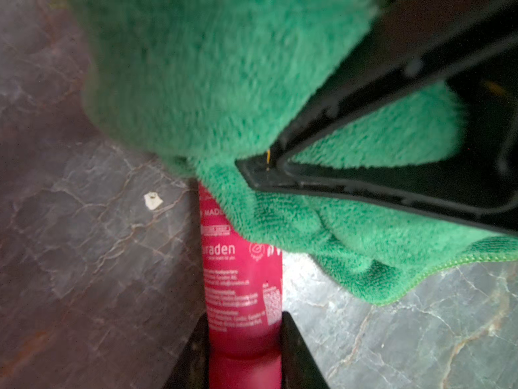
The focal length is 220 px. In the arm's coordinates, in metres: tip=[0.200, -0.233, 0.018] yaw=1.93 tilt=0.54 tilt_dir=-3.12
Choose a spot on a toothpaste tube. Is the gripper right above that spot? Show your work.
Toothpaste tube: at (241, 282)
Going straight down, the gripper lands at: (245, 324)
Error right in the picture ≈ -0.005 m
Error up in the picture ≈ 0.022 m
Picture right, in the arm's axes = (cos(yaw), sin(yaw)) = (cos(1.93), sin(1.93)) = (-0.352, 0.936)
Picture up, in the arm's axes = (-sin(yaw), cos(yaw)) = (-0.936, -0.352)
Move = error right × picture right + error up × picture up = -0.005 × (-0.352, 0.936) + 0.022 × (-0.936, -0.352) = (-0.019, -0.012) m
Goal = tip + move = (0.200, -0.233) + (-0.019, -0.012) = (0.181, -0.245) m
Length of the move = √((-0.019)² + (-0.012)²) = 0.022 m
Lined up (within 0.02 m)? 0.022 ≥ 0.02, so no
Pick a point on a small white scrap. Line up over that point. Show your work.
Small white scrap: at (153, 201)
Going straight down, the gripper lands at: (245, 324)
Error right in the picture ≈ -0.039 m
Error up in the picture ≈ 0.049 m
Picture right, in the arm's axes = (cos(yaw), sin(yaw)) = (cos(1.93), sin(1.93)) = (-0.352, 0.936)
Picture up, in the arm's axes = (-sin(yaw), cos(yaw)) = (-0.936, -0.352)
Move = error right × picture right + error up × picture up = -0.039 × (-0.352, 0.936) + 0.049 × (-0.936, -0.352) = (-0.032, -0.054) m
Goal = tip + move = (0.200, -0.233) + (-0.032, -0.054) = (0.168, -0.287) m
Length of the move = √((-0.032)² + (-0.054)²) = 0.063 m
Lined up already (within 0.02 m)? 0.063 ≥ 0.02, so no
